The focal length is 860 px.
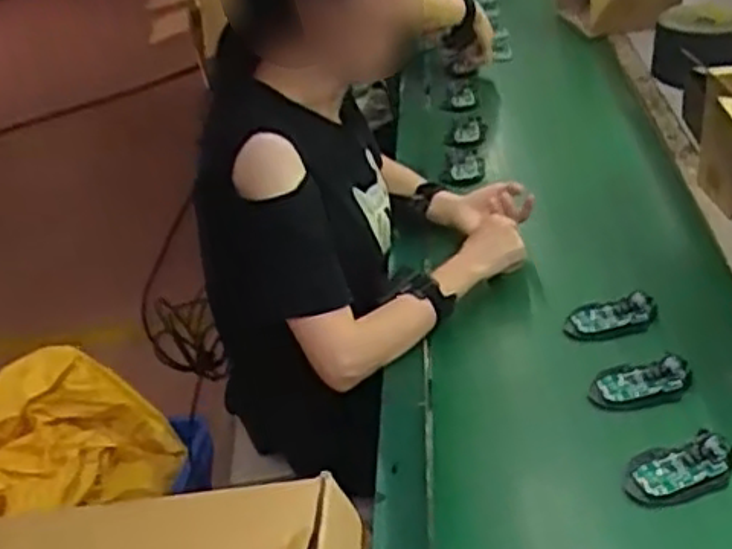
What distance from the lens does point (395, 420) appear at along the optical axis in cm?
90.2

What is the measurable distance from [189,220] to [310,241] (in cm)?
15.2

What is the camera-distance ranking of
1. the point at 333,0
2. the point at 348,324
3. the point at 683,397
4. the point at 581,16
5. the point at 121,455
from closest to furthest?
the point at 683,397 → the point at 348,324 → the point at 333,0 → the point at 121,455 → the point at 581,16

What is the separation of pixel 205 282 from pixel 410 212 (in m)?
0.301

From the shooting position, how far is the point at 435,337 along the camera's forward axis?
100.7 centimetres

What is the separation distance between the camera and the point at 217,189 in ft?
3.697

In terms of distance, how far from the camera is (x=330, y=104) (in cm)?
106.1

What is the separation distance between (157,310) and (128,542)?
0.614 m

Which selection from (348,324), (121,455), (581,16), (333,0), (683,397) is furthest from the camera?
(581,16)

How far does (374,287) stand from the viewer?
120.7 cm

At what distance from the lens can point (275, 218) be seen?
1.143 meters

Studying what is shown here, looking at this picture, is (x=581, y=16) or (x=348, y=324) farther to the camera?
(x=581, y=16)

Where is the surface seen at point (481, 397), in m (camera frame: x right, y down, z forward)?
(0.126, 0.135, 0.920)

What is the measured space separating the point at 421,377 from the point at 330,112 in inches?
13.19

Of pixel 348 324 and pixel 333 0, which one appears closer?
pixel 348 324

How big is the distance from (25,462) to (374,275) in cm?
65.0

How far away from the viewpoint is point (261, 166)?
92.5cm

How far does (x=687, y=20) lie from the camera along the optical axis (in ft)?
5.240

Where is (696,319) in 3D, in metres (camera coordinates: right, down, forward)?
(0.383, 0.051, 0.950)

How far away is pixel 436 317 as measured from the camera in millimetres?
1015

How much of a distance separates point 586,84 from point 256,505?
121.7 cm

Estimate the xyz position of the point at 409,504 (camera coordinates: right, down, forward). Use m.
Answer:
(0.042, 0.222, 0.809)
